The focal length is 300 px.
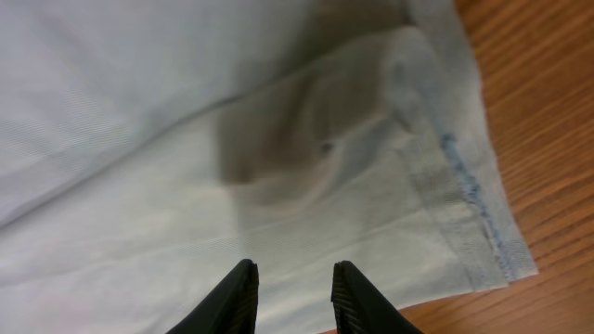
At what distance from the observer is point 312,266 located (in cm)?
16.2

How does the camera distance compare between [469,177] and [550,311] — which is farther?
[550,311]

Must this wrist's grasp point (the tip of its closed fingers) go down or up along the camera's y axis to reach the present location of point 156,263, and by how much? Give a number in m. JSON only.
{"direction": "down", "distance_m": 0.019}

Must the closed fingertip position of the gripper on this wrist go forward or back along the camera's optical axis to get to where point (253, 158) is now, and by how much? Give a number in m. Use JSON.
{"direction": "forward", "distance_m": 0.036}

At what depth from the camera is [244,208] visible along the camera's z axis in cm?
14.5

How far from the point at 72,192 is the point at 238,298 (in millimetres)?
122

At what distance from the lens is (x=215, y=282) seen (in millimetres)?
172

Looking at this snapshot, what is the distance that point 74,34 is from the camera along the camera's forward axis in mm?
109

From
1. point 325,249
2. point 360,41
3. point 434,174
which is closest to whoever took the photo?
point 360,41

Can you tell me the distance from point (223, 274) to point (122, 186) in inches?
2.78

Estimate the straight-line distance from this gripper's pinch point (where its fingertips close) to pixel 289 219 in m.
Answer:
0.053

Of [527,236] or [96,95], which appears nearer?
[96,95]

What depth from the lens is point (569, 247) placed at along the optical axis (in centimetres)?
14.8

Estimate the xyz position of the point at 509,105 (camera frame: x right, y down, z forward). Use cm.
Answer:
(8.3, -2.3, 11.5)

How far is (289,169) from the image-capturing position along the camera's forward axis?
13.3 centimetres

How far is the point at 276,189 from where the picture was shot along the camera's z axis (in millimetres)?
139

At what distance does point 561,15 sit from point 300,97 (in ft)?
0.300

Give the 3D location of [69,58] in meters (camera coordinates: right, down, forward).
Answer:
(-0.086, -0.041, 0.114)

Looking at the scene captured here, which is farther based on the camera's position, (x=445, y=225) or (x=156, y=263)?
(x=156, y=263)

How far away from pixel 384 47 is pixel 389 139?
36 mm

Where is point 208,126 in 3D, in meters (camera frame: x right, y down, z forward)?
(-0.036, -0.016, 0.125)

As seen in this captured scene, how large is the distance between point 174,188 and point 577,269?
20.8 cm

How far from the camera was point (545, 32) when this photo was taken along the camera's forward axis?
0.335ft

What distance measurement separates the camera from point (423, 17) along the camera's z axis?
102mm

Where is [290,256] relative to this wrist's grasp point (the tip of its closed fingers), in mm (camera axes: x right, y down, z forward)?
(-2, 13, 65)

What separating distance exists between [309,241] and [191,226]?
2.37 inches

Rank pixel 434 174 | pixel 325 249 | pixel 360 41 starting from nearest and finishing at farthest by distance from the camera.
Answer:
1. pixel 360 41
2. pixel 434 174
3. pixel 325 249
